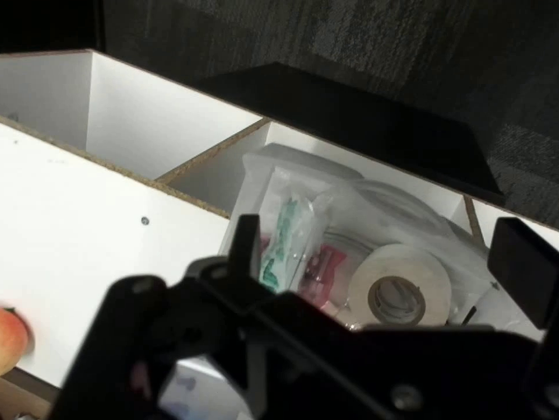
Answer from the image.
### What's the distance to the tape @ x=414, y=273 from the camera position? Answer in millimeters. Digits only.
204

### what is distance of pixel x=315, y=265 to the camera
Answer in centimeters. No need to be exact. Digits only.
22

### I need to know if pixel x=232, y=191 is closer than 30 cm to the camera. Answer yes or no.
No

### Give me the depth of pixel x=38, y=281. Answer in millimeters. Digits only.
442

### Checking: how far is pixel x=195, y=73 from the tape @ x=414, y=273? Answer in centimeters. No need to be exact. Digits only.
109

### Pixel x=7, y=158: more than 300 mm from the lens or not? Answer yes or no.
Yes

